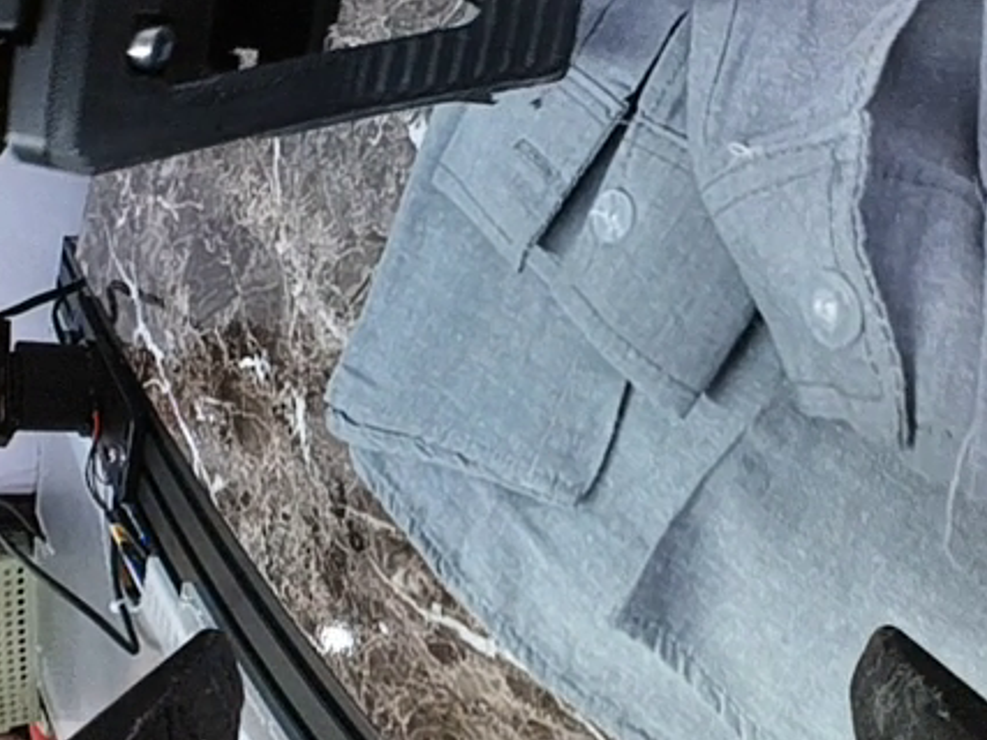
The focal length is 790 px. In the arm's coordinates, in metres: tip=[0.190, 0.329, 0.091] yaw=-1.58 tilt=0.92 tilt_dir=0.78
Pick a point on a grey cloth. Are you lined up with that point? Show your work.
Grey cloth: pixel (872, 299)
Spot straight below the gripper: (808, 570)
Gap right in the image ≈ 0.024 m
Gap up in the image ≈ 0.052 m
Image right, in the arm's axes = (cos(yaw), sin(yaw)) = (cos(-1.58), sin(-1.58)) = (-0.009, -1.000)
Image up, in the arm's axes = (-sin(yaw), cos(yaw)) = (1.000, -0.009)
Move = gap right × image right + gap up × image up = 0.024 × (-0.009, -1.000) + 0.052 × (1.000, -0.009) = (0.052, -0.024) m
Target = tip + move = (0.190, 0.329) + (0.052, -0.024) = (0.242, 0.305) m
Distance to move = √(0.052² + (-0.024)²) = 0.057 m
Lined up (within 0.02 m)? 0.057 ≥ 0.02, so no
